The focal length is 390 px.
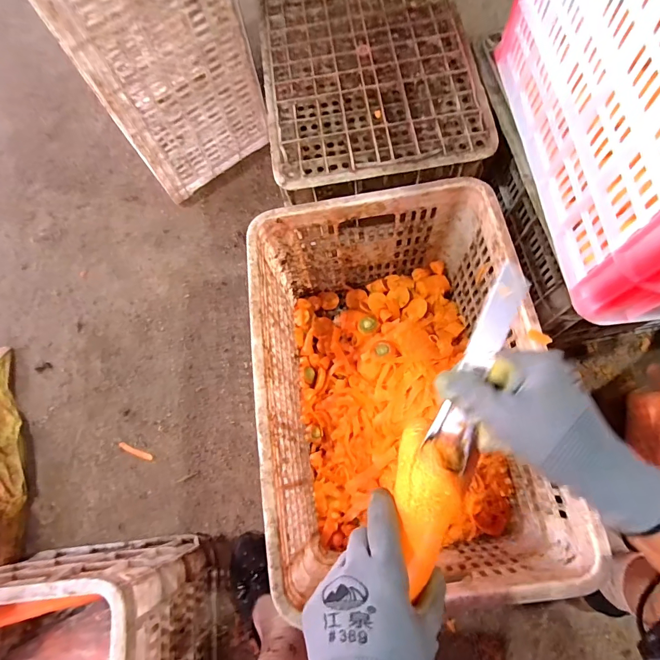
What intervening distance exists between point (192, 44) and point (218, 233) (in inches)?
13.62

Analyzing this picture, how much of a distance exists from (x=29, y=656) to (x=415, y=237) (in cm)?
86.8

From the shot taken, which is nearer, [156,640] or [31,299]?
[156,640]

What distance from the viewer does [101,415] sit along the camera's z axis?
2.518 ft

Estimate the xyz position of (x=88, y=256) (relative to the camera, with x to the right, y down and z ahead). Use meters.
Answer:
(-0.552, -0.167, 0.887)

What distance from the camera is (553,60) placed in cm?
49.1

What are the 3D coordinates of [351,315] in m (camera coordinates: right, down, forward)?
(0.040, -0.028, 0.736)

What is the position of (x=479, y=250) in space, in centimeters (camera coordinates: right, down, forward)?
(22.7, -12.0, 58.6)

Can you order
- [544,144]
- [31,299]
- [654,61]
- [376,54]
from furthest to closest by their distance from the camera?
[31,299] > [376,54] > [544,144] > [654,61]

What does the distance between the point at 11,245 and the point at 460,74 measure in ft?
3.32

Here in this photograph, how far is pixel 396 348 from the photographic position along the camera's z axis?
2.183 feet

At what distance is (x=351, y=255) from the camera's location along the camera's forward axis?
2.257 ft

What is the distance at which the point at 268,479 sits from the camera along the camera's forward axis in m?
0.45

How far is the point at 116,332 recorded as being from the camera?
0.82 metres

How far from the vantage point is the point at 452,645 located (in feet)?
2.02

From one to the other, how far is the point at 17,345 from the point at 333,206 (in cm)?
73.5

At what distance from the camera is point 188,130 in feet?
2.57

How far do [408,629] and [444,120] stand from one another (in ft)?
2.08

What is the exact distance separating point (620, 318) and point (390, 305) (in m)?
0.35

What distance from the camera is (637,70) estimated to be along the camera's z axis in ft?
1.21

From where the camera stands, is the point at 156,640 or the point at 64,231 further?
the point at 64,231

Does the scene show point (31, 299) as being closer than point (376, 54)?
No

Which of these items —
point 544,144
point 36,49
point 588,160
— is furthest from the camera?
point 36,49
